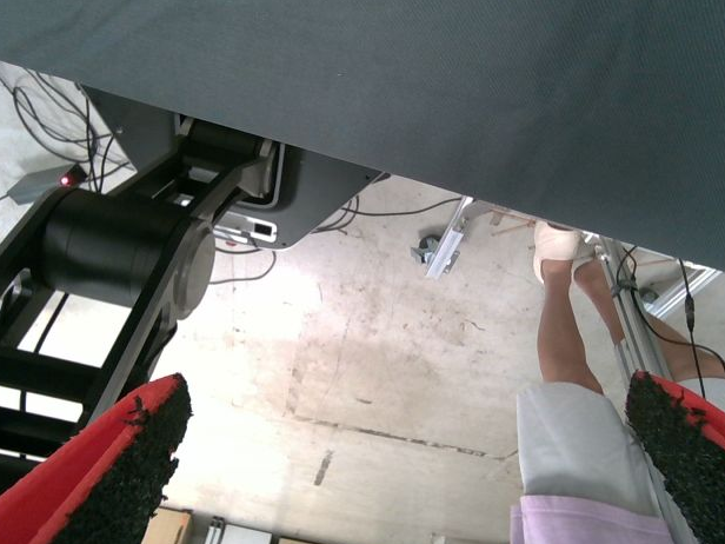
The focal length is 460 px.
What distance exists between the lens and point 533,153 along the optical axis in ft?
0.69

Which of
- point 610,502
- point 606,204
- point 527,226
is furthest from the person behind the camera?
point 527,226

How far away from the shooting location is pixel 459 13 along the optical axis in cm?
17.3

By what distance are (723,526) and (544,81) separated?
168 millimetres

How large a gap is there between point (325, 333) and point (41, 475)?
1640 millimetres

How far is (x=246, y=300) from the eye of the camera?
160.1 centimetres

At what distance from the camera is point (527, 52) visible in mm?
180

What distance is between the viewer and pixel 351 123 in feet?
0.69

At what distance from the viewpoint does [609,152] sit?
0.671 feet

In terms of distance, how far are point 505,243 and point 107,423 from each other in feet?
4.34

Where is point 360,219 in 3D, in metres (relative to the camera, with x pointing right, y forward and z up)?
(-0.005, 1.306, 0.149)

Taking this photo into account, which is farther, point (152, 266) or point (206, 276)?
point (206, 276)

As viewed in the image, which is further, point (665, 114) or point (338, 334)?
point (338, 334)

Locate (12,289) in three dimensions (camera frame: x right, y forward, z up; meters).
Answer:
(-0.346, 0.447, -0.017)

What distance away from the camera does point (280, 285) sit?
1526 mm

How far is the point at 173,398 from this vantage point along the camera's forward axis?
0.09 meters

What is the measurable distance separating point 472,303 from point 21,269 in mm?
1265

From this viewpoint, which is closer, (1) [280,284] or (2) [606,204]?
(2) [606,204]

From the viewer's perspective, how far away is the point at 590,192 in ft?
0.72

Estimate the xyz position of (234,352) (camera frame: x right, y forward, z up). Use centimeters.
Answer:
(-51.4, 182.6, -32.6)

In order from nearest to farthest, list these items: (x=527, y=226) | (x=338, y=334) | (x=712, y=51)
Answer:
(x=712, y=51)
(x=527, y=226)
(x=338, y=334)

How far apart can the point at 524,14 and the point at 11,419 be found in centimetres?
50.5

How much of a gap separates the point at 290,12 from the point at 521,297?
139.7 centimetres
